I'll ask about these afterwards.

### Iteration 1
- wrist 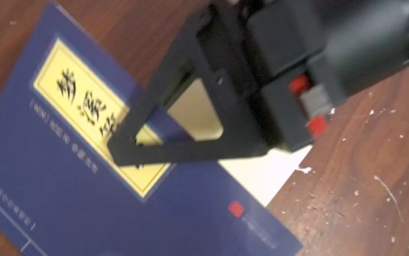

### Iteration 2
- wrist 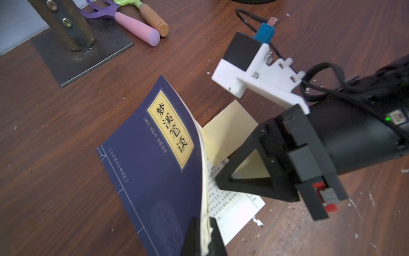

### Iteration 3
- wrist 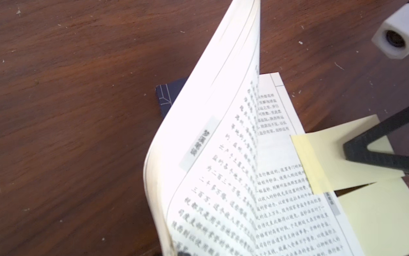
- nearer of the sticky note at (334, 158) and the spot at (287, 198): the spot at (287, 198)
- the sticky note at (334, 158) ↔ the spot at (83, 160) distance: 22.0 cm
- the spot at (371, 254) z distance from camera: 19.6 cm
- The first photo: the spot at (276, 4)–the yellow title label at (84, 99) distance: 10.6 cm
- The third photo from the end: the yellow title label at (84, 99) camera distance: 15.3 cm
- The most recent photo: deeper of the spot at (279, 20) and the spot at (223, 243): the spot at (279, 20)
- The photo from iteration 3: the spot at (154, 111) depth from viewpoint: 18.5 cm
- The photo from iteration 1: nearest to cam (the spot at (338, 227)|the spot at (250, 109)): the spot at (250, 109)
